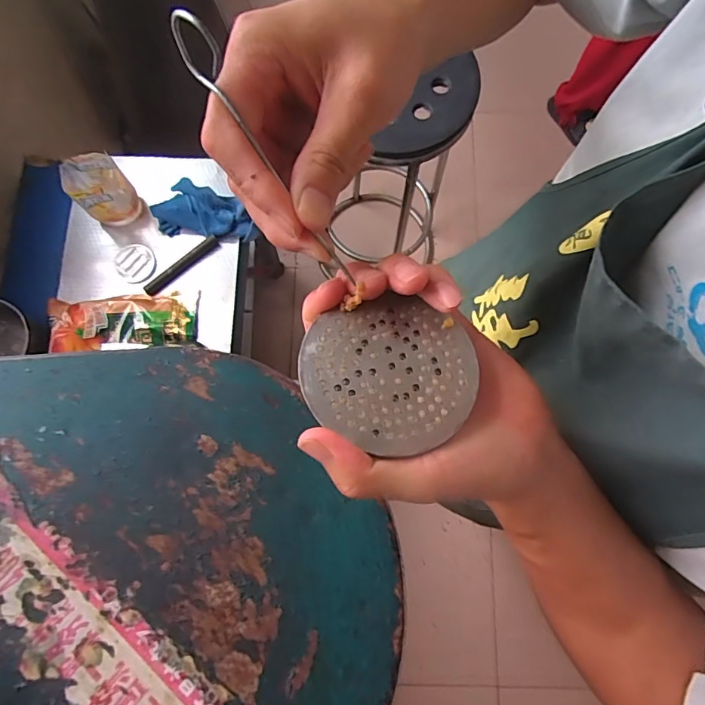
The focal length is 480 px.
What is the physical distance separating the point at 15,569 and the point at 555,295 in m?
0.355

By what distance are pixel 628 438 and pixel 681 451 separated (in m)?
0.025

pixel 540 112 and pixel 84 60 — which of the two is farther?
pixel 540 112

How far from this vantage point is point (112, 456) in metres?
0.287

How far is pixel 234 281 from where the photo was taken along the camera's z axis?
99.1cm

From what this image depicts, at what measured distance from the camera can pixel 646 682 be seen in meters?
0.273

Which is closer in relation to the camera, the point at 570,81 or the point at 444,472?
the point at 444,472

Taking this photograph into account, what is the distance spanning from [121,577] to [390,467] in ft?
0.571

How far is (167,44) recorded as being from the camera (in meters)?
1.386

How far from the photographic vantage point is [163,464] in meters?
0.286

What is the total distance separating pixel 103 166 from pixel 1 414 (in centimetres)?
83.4

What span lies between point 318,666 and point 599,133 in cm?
36.4

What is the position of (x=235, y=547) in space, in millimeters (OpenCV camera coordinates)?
(-67, 111, 272)

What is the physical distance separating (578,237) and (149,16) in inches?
58.75

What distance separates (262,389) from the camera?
30.1 cm

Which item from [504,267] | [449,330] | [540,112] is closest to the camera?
[449,330]

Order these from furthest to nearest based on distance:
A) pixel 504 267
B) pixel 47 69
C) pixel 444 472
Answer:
pixel 47 69 → pixel 504 267 → pixel 444 472

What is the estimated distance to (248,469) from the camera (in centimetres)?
28.7

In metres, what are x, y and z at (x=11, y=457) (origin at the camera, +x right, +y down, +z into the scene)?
(-0.203, 0.062, 0.285)

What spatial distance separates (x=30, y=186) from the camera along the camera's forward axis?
1096 mm

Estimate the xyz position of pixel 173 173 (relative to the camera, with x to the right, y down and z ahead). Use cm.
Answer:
(-40.9, -41.0, 109.6)

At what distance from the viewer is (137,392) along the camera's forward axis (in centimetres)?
29.8

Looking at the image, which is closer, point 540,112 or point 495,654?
point 495,654
